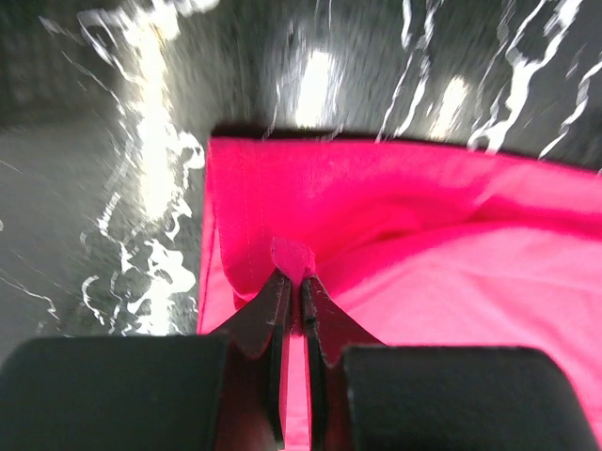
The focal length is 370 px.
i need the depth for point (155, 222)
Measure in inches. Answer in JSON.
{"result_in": 7.5}
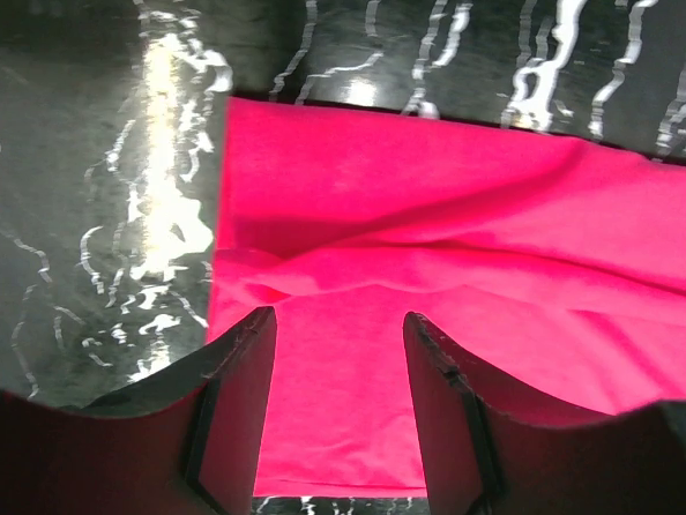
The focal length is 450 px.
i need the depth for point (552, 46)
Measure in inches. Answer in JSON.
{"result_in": 8.3}
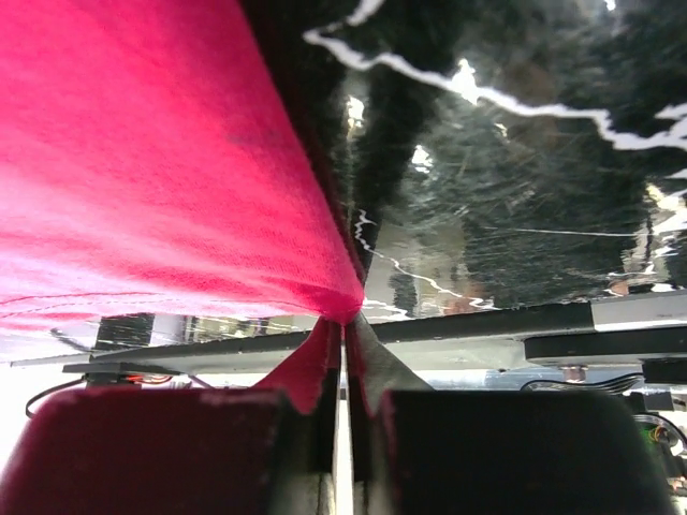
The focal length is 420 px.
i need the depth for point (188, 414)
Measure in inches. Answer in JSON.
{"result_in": 1.3}
